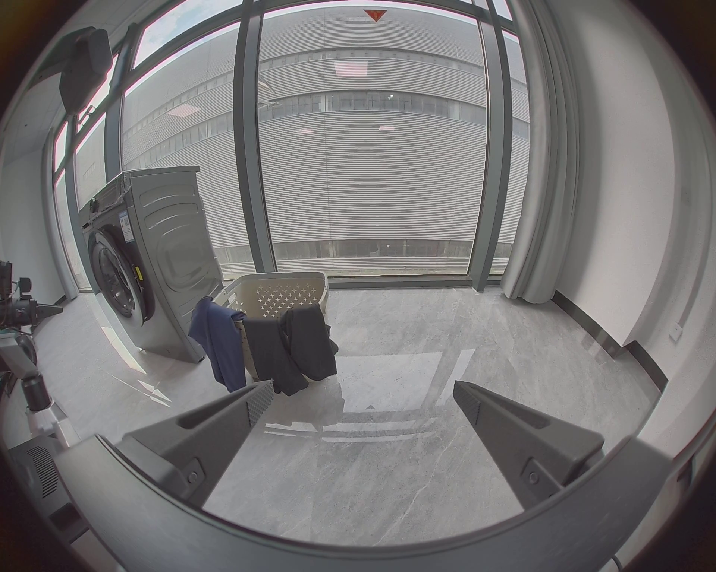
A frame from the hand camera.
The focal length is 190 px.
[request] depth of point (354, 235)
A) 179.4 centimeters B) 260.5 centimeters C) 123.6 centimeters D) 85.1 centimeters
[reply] C)
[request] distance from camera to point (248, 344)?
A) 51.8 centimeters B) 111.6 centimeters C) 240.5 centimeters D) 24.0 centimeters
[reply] A)
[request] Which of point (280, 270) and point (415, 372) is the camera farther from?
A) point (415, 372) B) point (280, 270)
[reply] B)
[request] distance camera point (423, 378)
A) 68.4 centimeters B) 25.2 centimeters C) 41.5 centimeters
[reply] A)
